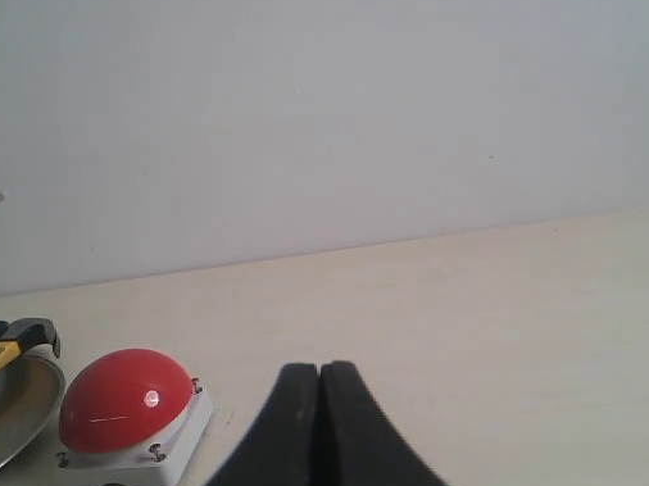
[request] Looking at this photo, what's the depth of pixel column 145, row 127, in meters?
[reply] It's 0.670 m away.
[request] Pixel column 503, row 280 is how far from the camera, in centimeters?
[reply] Roughly 59.4 cm.
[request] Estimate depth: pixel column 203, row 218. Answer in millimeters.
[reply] 715 mm.
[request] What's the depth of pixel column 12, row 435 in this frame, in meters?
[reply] That's 0.498 m.
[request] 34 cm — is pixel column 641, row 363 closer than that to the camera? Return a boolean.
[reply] False
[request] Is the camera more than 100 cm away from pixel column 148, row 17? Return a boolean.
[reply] False
